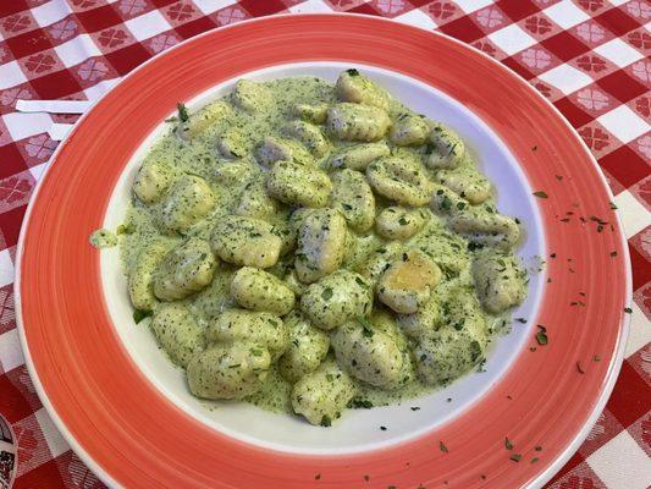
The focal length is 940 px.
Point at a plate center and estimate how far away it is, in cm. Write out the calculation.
Pixel: (349, 421)
Endpoints: (170, 399), (525, 182)
Span in pixels = √((525 - 170)² + (399 - 182)²) = 416 px
True span ≈ 19.0 cm
Depth = focal length × true span / span in pixels = 940 × 19.0 / 416 = 42.9 cm
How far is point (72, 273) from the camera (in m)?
0.440
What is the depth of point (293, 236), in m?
0.453
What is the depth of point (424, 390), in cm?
43.4
